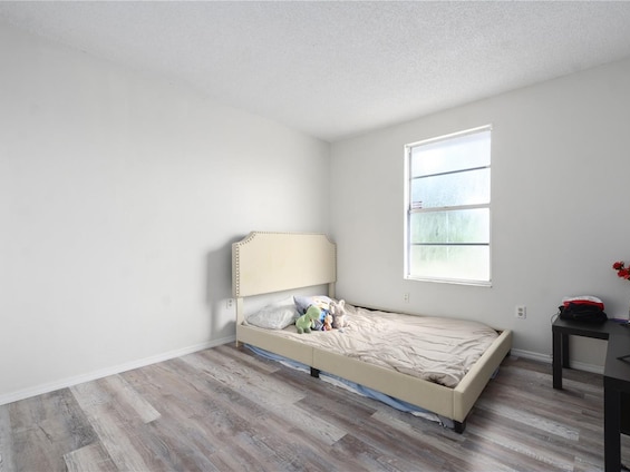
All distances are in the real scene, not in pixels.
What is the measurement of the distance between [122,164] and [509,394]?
11.6ft

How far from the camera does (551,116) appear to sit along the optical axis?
2.82 m

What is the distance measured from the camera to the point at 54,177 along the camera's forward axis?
238 centimetres

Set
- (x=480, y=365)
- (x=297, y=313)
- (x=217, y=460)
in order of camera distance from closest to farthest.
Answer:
1. (x=217, y=460)
2. (x=480, y=365)
3. (x=297, y=313)

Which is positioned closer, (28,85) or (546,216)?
(28,85)

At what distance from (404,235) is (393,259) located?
1.11 feet

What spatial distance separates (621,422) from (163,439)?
2400mm

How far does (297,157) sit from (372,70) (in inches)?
67.1

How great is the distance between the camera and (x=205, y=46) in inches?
95.3

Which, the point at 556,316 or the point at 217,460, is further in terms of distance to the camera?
the point at 556,316

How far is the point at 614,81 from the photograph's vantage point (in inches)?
99.9

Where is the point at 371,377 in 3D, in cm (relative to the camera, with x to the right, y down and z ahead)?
(40, 99, 219)

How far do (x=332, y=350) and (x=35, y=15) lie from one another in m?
3.13

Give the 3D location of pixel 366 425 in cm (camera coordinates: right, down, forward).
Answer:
(31, 115, 190)

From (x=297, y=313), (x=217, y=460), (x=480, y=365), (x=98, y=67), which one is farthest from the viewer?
(x=297, y=313)

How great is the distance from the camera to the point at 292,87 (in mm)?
3035

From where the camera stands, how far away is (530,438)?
1759mm

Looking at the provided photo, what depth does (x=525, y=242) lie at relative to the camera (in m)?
2.97

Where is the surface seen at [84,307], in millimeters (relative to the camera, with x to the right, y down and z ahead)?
(-1805, 564, 2518)

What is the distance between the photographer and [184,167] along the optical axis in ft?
10.2

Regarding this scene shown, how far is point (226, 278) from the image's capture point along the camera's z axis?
11.3 ft

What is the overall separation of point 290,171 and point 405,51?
2.05m
